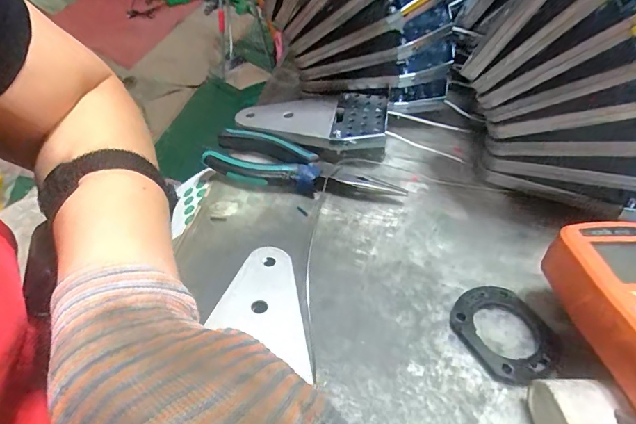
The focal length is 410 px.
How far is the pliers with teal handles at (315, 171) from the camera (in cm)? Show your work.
Edges: (205, 150), (407, 191)
Actual span: about 16.6 cm
Span in the image = sqrt((407 - 205)^2 + (191 - 150)^2) = 206 px
Depth = focal length * actual span / span in the image = 410 * 16.6 / 206 = 33.0 cm
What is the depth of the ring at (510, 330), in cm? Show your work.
Edges: (467, 290), (545, 377)
Actual span: about 6.9 cm
Span in the image = sqrt((545 - 467)^2 + (377 - 290)^2) = 117 px
Depth = focal length * actual span / span in the image = 410 * 6.9 / 117 = 24.2 cm
